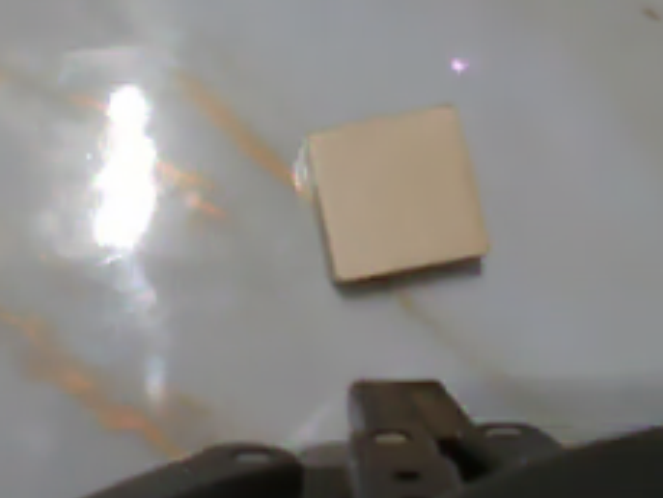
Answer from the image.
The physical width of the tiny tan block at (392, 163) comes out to 0.030m.
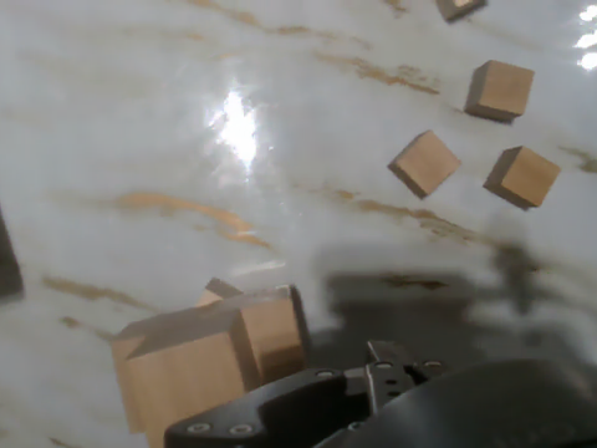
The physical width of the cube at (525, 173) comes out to 0.035m.
